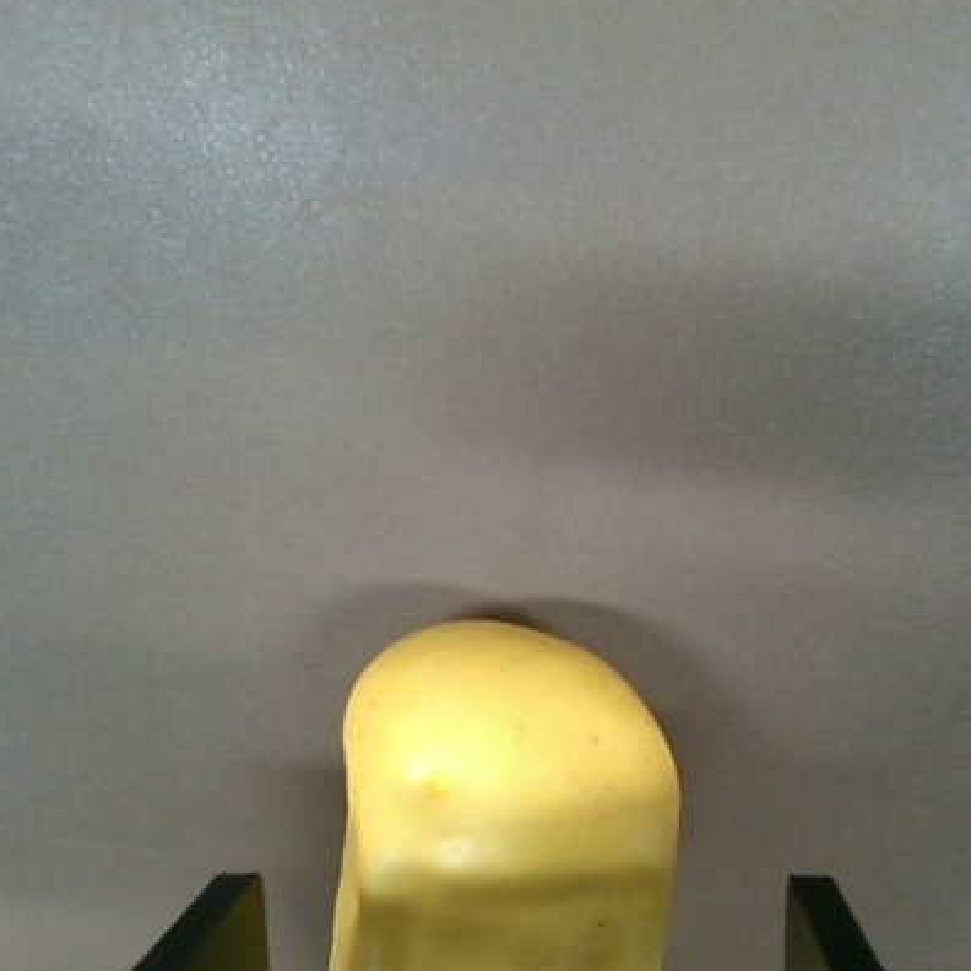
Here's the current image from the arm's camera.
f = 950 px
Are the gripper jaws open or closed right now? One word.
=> Open
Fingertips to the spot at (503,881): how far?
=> roughly 0.035 metres
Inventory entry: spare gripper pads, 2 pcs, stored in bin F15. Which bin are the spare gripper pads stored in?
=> The spare gripper pads are stored in bin F15.
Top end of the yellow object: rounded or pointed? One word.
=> Rounded
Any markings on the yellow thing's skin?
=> Yes, it has a few small dark specks scattered over it.
